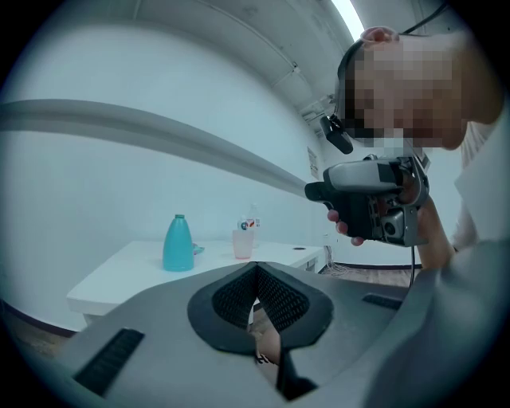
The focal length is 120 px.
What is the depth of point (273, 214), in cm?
131.6
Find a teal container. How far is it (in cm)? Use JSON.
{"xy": [178, 249], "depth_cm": 25.4}
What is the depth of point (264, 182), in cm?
129.0
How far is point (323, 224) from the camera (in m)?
2.296
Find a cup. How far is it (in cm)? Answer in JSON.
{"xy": [241, 237], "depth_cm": 40.2}
